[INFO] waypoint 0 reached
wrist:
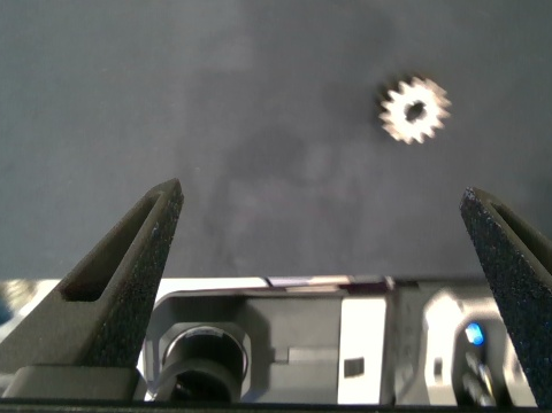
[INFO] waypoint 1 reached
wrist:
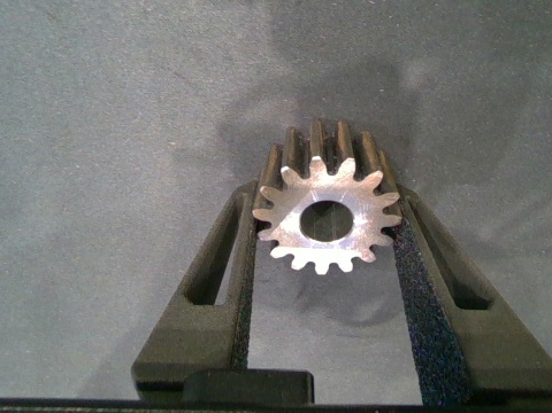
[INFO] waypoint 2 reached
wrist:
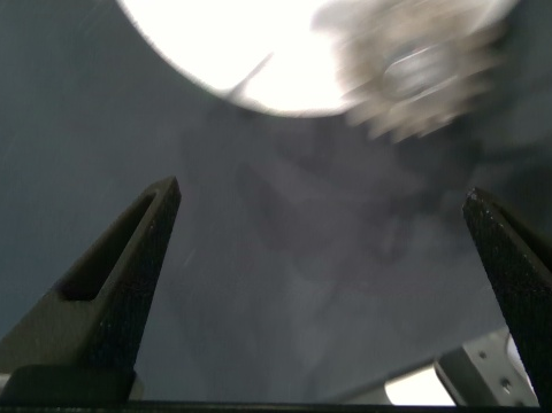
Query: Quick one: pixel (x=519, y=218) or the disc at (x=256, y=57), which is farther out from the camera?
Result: the disc at (x=256, y=57)
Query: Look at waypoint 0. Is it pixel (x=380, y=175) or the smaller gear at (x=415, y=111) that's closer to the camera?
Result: the smaller gear at (x=415, y=111)
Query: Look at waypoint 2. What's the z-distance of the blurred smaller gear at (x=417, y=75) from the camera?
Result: about 11.7 centimeters
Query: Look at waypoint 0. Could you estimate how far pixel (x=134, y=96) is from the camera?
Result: about 25.1 centimeters
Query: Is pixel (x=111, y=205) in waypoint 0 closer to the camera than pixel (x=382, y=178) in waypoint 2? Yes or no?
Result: no
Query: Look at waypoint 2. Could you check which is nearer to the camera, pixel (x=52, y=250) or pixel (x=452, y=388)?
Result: pixel (x=52, y=250)
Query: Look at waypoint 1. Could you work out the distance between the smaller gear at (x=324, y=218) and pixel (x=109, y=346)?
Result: about 14.5 centimeters
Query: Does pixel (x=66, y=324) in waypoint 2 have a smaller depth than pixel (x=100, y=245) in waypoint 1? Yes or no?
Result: yes
